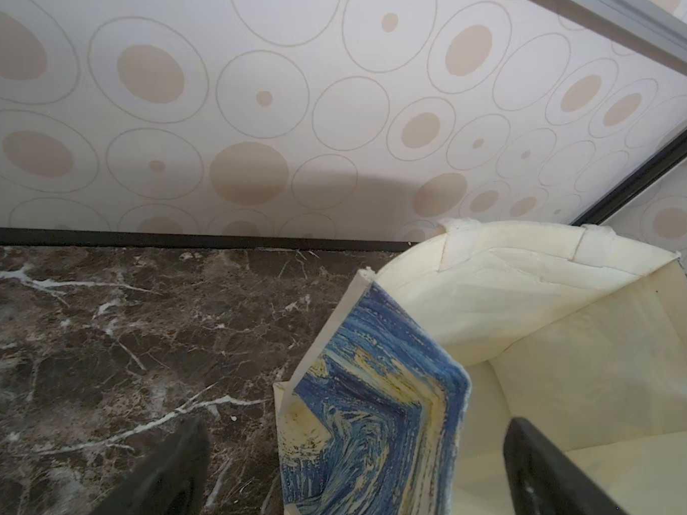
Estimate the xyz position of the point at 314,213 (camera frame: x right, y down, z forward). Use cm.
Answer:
(-4.6, -6.9, 56.2)

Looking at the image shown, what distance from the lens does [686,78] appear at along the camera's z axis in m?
0.504

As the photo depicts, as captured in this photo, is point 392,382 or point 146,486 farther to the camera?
point 392,382

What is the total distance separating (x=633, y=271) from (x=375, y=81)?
0.334 meters

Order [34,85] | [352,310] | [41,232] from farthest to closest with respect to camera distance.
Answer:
[41,232] > [34,85] > [352,310]

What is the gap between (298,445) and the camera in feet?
1.250

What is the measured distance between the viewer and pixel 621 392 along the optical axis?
348mm

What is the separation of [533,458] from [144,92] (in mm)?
421

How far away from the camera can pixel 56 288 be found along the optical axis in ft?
1.313

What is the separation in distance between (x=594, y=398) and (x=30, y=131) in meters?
0.662

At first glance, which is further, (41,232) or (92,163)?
(41,232)

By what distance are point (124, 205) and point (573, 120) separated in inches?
26.76

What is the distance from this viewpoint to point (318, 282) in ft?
1.731

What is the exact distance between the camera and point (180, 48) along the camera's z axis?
1.067 ft

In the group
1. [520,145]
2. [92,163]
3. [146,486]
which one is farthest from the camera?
[520,145]

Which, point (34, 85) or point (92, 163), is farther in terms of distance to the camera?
point (92, 163)

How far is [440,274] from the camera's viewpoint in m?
0.260

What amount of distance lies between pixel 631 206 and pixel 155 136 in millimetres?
899

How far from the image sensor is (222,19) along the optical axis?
0.314m

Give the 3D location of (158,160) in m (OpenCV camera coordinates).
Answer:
(-0.224, -0.111, 0.417)

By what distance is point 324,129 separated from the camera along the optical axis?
0.439 meters

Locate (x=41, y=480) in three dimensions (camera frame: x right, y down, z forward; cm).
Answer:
(-26.4, 18.2, 31.4)

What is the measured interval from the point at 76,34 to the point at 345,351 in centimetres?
34.5
